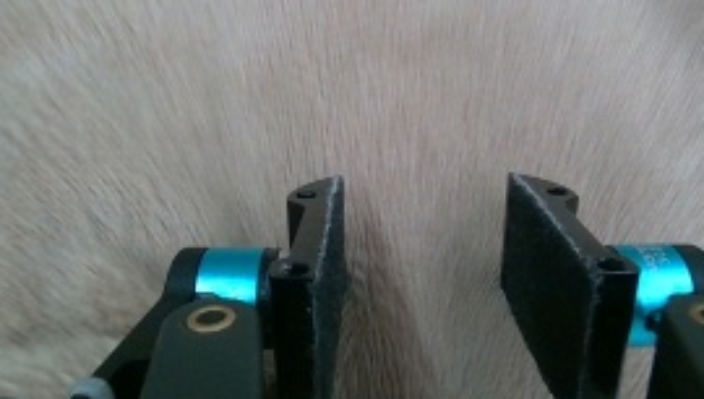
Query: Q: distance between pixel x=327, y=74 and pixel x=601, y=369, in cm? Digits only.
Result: 11.5
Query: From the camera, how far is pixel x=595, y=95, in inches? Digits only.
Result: 6.5
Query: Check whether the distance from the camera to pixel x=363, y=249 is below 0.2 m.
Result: yes
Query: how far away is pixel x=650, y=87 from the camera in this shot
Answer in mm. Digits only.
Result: 165
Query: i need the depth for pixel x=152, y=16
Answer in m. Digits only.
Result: 0.169
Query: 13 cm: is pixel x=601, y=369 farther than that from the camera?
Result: no
